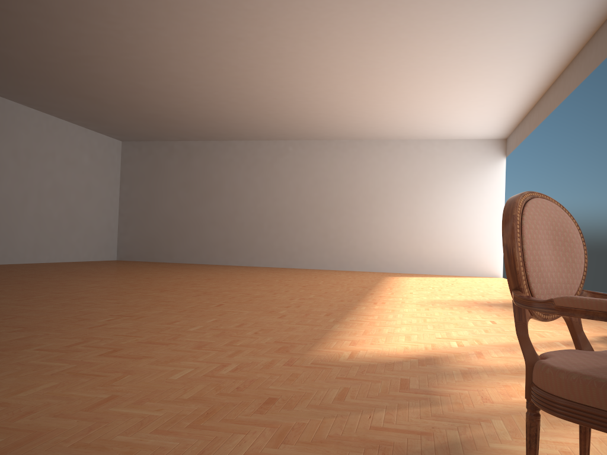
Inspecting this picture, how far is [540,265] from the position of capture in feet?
5.17

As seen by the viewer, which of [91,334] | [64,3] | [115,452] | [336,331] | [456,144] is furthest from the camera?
[456,144]

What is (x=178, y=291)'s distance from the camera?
24.9 feet

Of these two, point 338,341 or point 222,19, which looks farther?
point 222,19

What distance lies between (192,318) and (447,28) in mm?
5692

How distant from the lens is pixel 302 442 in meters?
1.94

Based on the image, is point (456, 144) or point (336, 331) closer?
point (336, 331)

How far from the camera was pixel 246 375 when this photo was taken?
2901 mm

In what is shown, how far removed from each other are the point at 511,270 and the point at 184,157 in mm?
16487

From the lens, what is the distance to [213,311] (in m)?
5.48

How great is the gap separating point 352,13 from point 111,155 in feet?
39.3

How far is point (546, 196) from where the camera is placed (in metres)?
1.73

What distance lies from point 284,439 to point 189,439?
35 centimetres

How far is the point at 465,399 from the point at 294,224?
45.5 feet

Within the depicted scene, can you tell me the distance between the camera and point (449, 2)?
6942 mm

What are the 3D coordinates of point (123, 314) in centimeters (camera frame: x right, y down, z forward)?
(-173, 78, 503)

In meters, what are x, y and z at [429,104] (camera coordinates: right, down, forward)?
(2.84, -2.92, 11.84)

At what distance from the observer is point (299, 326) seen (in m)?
4.69

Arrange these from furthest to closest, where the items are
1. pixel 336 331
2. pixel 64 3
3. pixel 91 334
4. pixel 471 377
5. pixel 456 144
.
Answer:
pixel 456 144 > pixel 64 3 > pixel 336 331 > pixel 91 334 > pixel 471 377

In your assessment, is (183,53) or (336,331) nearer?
(336,331)

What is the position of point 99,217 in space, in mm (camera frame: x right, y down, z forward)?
(-6436, -529, 16567)

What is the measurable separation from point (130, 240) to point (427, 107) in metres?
10.6

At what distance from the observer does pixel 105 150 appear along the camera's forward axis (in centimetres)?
1676
